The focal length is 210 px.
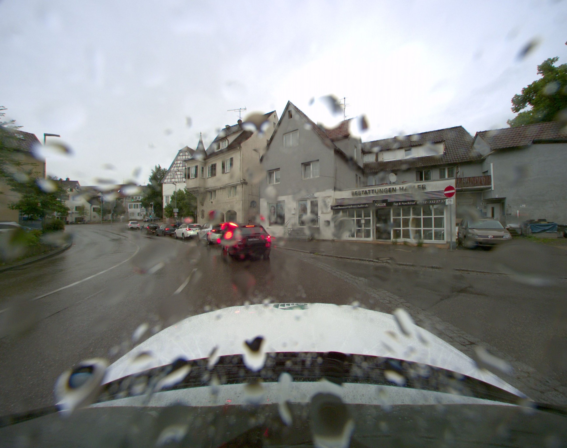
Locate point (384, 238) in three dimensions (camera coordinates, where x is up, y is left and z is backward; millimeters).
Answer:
(-1181, -7266, -15920)

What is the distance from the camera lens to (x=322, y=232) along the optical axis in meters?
16.3

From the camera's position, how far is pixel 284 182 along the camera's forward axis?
1861 cm

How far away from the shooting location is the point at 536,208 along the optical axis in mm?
16798

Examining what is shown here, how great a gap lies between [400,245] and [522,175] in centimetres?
1426

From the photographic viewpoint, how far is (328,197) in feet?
52.5

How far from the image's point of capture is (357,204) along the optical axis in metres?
14.4

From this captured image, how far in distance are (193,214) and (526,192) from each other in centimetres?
4053

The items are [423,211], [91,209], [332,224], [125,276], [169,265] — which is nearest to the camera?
[125,276]

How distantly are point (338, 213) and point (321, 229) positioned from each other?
1774mm

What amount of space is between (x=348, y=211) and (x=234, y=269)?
953 cm

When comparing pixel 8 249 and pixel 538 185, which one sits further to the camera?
pixel 538 185

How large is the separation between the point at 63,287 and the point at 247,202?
1749 cm

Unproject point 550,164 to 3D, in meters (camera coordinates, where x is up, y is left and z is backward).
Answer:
(4.47, -20.36, -16.40)

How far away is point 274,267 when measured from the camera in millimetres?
8305

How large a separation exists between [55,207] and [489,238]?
2409cm

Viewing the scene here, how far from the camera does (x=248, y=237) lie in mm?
8253

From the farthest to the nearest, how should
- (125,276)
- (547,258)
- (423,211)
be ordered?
(423,211) > (547,258) > (125,276)

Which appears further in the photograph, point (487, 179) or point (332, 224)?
point (487, 179)

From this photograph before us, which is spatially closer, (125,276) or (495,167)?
(125,276)

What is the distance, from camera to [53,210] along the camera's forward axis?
12.6 metres

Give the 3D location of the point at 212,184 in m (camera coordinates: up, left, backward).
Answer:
(4.51, 8.97, -25.32)

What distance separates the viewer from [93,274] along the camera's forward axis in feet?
22.5
